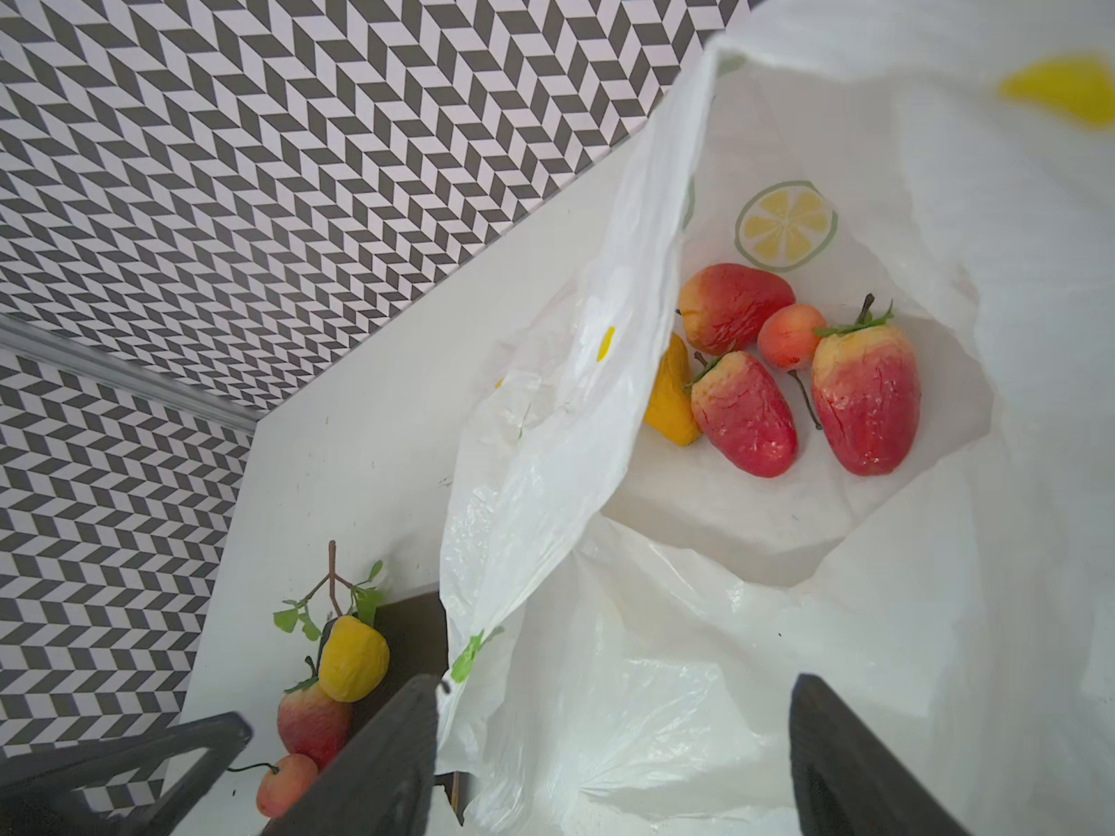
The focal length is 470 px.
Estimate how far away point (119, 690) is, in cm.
64.2
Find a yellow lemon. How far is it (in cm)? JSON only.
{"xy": [352, 659], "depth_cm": 36.4}
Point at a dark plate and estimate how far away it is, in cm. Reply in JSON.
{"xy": [411, 626], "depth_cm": 38.7}
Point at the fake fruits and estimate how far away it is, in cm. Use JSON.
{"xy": [743, 413], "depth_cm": 25.8}
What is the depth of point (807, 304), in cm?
27.9
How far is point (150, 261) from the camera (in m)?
0.550
